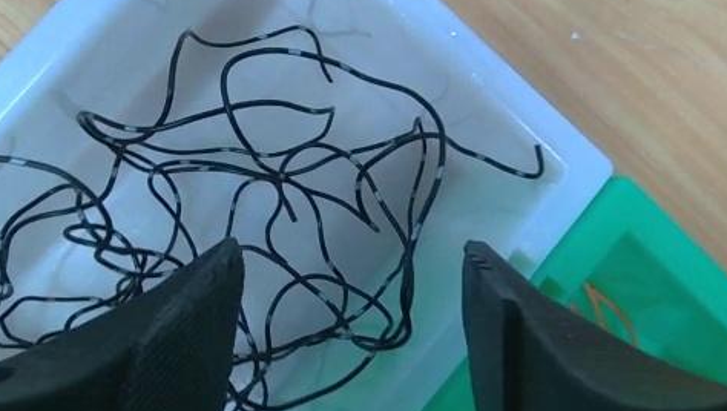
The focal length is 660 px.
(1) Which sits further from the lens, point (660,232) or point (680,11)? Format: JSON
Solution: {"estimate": "point (680,11)"}
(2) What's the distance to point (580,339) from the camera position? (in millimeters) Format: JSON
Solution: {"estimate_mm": 89}
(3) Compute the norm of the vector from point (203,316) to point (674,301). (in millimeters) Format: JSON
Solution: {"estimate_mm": 133}
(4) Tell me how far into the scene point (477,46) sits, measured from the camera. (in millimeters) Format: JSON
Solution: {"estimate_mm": 152}
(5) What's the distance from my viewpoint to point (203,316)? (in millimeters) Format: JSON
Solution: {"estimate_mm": 107}
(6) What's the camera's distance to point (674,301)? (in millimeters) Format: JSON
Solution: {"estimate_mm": 180}
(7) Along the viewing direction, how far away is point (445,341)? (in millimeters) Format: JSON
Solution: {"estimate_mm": 155}
